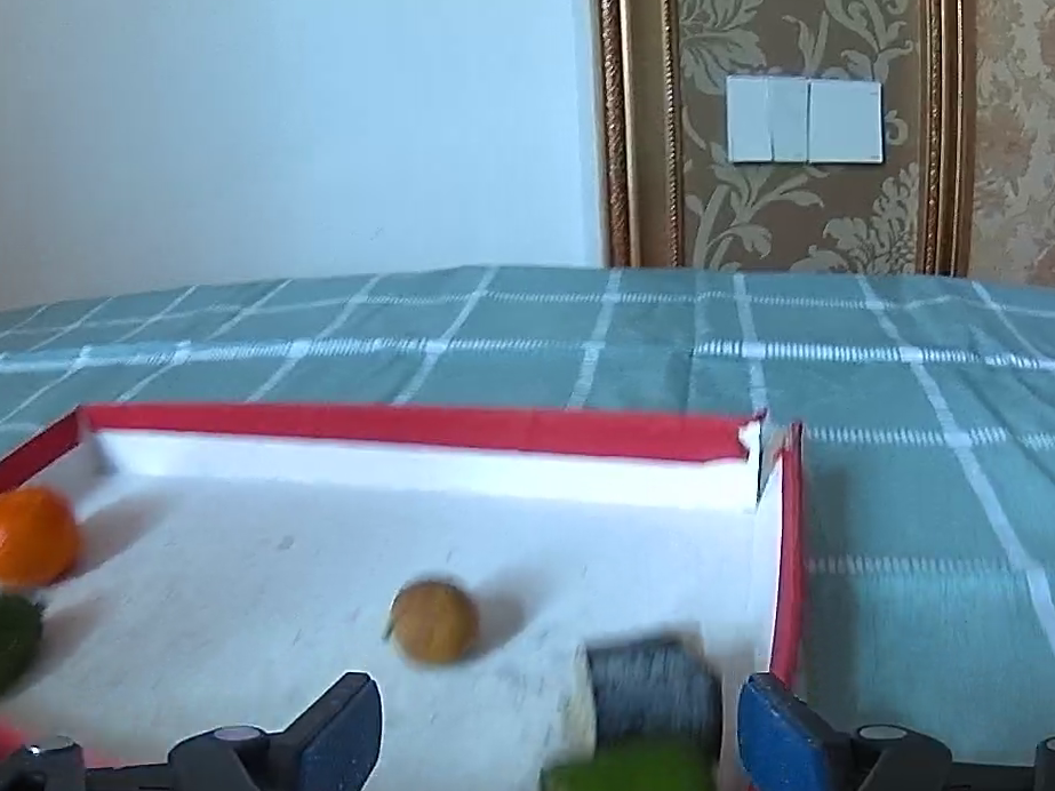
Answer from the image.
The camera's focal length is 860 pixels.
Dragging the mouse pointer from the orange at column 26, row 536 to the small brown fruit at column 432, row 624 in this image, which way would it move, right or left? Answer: Right.
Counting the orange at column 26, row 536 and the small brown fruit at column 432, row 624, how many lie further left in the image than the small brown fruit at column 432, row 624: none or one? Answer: One.
